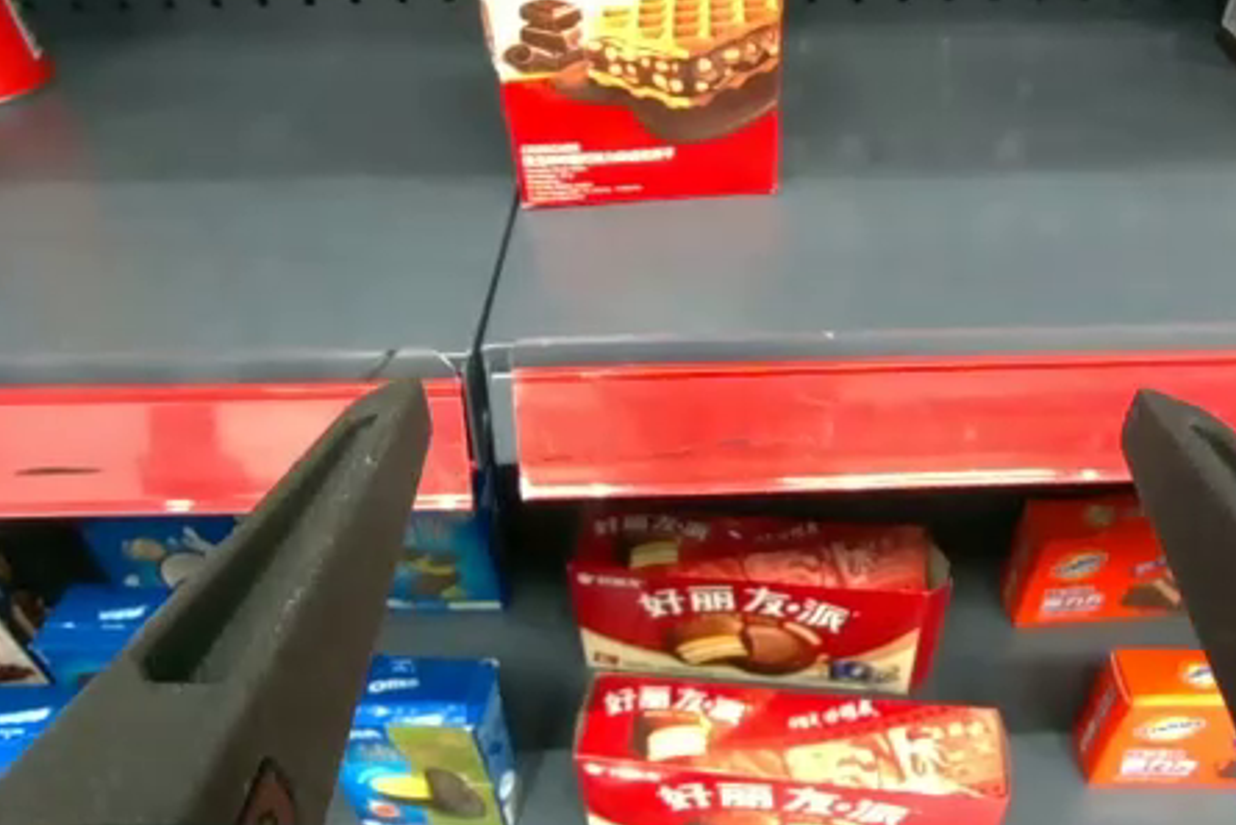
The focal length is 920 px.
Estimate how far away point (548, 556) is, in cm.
67.1
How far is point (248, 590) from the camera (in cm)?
8.6
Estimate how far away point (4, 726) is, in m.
0.456
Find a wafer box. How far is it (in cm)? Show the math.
Location: (631, 65)
Endpoints: (498, 72), (779, 72)
Span in pixels = 779 − 498 = 281 px
True span ≈ 9.0 cm
Distance from the camera = focal length × true span ÷ span in pixels = 920 × 9.0 ÷ 281 = 29.5 cm
